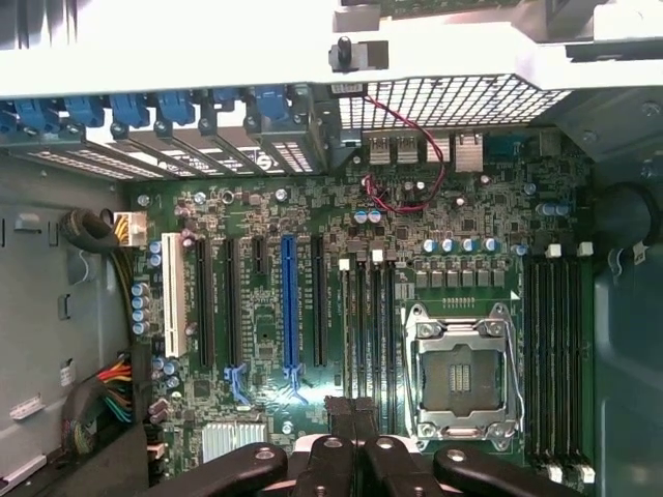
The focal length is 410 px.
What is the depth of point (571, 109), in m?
0.21
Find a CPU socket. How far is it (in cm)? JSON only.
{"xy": [466, 398], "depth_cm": 28.2}
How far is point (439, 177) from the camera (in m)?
0.28
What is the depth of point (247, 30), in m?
0.30
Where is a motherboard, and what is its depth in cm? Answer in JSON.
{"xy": [288, 294], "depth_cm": 28.1}
